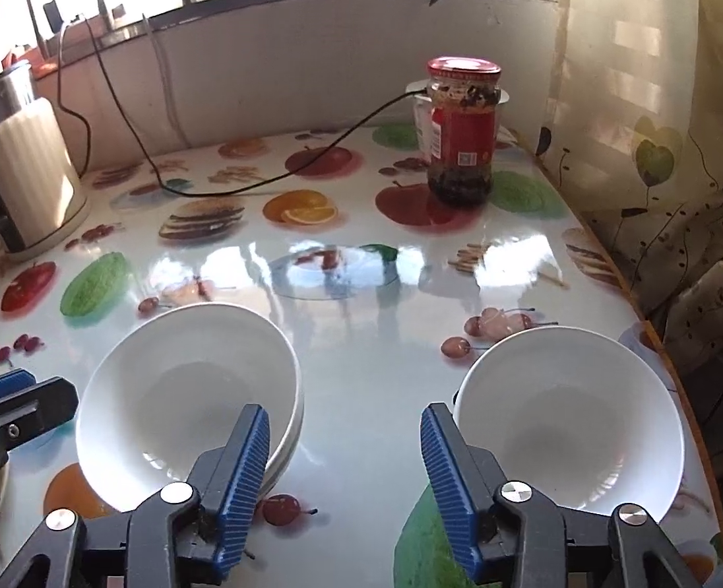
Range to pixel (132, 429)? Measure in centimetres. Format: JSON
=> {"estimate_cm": 17.1}
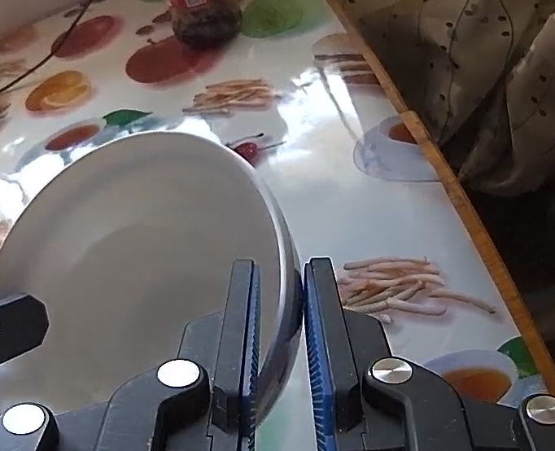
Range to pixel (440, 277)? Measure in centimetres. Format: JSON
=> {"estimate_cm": 24.0}
